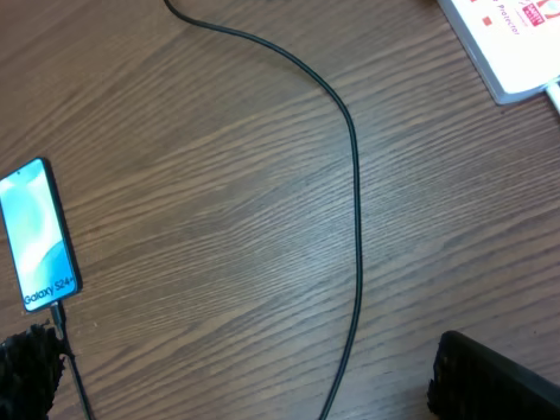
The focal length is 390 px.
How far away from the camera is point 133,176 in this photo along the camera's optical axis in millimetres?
382

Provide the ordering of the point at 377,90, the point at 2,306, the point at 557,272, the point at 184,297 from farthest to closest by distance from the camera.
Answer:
1. the point at 2,306
2. the point at 184,297
3. the point at 377,90
4. the point at 557,272

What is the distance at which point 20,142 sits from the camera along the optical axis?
0.424m

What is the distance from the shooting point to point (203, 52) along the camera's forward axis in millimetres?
377

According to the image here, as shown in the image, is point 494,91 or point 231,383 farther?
point 231,383

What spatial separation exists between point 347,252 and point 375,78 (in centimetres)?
14.9

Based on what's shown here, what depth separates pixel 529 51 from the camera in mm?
280

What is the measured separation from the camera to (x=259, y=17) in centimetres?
36.5

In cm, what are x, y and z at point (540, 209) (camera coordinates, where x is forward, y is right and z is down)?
(29.4, 18.9, 0.0)

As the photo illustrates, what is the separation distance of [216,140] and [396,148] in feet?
0.531

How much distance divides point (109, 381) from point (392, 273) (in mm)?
286

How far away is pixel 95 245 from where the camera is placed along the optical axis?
385 mm

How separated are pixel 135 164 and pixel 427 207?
10.86 inches

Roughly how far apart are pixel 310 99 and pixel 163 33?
0.581 ft

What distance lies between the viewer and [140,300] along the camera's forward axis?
1.199 feet

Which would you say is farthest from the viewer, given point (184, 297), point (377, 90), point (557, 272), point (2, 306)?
point (2, 306)

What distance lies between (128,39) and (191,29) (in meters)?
0.076

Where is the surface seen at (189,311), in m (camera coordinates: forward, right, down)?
(0.353, -0.085, 0.094)

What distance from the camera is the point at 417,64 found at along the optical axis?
1.068 feet

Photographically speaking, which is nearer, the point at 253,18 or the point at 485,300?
the point at 485,300

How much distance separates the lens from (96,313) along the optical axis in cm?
37.7

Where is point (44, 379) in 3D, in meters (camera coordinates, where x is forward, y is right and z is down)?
(0.084, -0.054, 0.039)

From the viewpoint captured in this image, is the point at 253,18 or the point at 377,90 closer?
the point at 377,90
